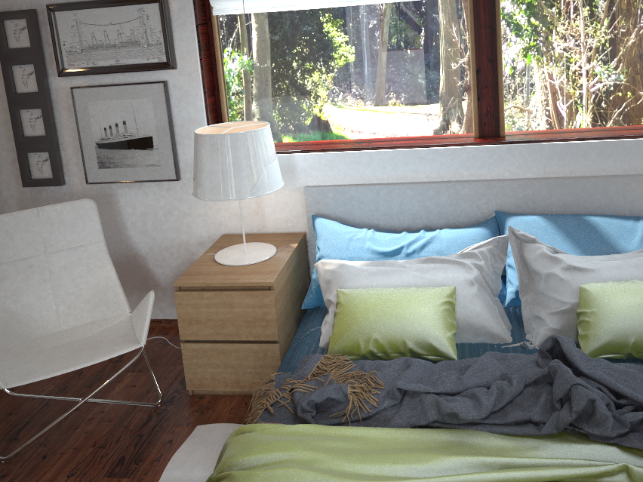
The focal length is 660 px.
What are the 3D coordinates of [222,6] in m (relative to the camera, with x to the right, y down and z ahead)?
(-0.49, -1.14, 3.11)

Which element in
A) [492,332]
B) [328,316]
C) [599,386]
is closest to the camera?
[599,386]

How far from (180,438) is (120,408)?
0.39m

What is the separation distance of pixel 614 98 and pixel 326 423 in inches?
77.7

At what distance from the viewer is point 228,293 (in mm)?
2768

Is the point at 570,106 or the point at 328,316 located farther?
the point at 570,106

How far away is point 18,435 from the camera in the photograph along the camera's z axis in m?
2.83

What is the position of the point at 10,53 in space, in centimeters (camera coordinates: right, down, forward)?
(-155, -93, 323)

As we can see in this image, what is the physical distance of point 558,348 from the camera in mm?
2108

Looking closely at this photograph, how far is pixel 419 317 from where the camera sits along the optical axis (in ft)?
8.02

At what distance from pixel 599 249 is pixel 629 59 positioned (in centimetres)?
89

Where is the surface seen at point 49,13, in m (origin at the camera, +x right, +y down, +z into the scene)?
(-1.33, -1.10, 3.12)

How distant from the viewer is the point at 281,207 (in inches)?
129

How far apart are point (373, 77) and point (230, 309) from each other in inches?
50.1

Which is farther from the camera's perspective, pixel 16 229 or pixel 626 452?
pixel 16 229

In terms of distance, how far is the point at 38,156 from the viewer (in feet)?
11.2

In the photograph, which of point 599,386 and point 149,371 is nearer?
point 599,386

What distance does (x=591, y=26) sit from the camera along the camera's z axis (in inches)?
112

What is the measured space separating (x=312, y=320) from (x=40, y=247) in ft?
4.17

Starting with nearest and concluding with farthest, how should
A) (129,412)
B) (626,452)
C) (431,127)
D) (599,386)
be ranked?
(626,452)
(599,386)
(129,412)
(431,127)

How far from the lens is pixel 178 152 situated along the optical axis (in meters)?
3.29

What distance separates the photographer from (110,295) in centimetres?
310

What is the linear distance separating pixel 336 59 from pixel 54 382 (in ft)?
6.52
